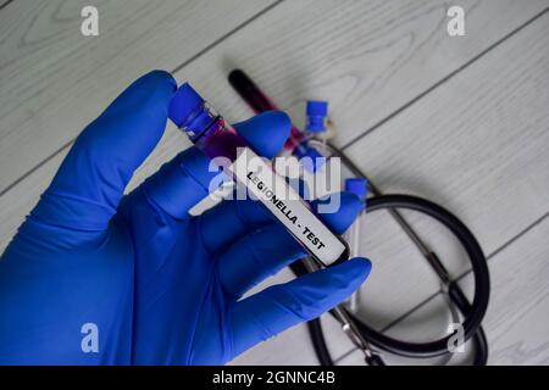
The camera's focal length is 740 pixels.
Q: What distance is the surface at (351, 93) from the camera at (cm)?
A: 39.2 centimeters
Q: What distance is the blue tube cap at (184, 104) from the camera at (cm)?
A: 31.2 centimeters
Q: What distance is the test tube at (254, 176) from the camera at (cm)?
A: 31.9 centimeters
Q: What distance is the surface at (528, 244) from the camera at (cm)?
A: 39.9 centimeters
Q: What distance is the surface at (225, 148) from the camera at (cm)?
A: 32.2 centimeters
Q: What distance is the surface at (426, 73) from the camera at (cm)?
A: 39.2 centimeters
